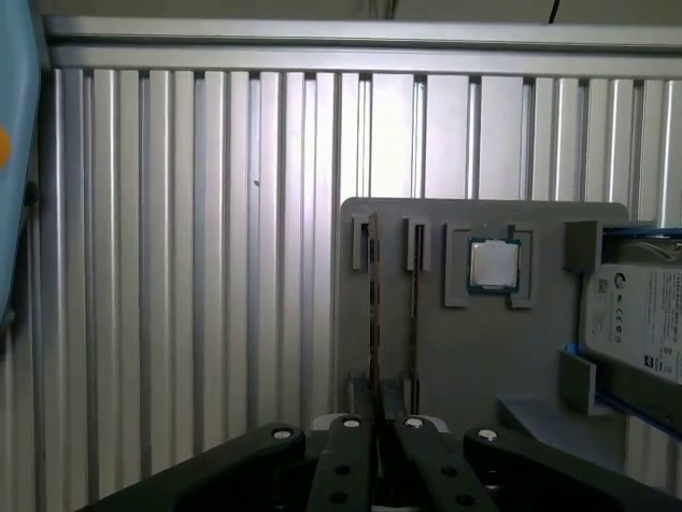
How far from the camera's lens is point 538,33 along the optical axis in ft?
0.987

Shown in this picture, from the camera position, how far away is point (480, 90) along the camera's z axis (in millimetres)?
305

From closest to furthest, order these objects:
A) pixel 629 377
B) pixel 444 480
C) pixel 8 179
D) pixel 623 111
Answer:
pixel 444 480, pixel 629 377, pixel 8 179, pixel 623 111

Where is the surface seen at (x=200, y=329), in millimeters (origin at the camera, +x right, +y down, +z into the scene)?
(-103, 54, 310)

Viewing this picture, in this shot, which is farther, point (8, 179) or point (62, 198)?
point (62, 198)

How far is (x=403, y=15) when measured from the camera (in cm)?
30.9

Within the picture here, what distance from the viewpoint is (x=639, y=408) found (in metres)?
0.239

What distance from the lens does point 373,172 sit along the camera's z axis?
1.002ft

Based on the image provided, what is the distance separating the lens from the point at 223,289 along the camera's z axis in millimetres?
309

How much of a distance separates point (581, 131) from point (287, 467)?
0.312 m

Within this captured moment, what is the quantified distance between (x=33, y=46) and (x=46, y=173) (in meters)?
0.084

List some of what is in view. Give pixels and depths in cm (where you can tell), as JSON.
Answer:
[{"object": "processor chip", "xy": [494, 264], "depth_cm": 28.9}, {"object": "ram", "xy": [373, 310]}, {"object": "grey holder", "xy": [535, 363], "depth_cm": 30.2}]

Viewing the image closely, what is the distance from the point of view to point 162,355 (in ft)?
1.018

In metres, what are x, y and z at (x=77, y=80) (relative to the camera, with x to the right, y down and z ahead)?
(-0.189, -0.126, 0.304)

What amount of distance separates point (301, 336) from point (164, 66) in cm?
21.8

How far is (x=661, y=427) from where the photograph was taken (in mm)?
223

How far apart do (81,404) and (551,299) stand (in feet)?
1.154

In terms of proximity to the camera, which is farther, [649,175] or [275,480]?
[649,175]
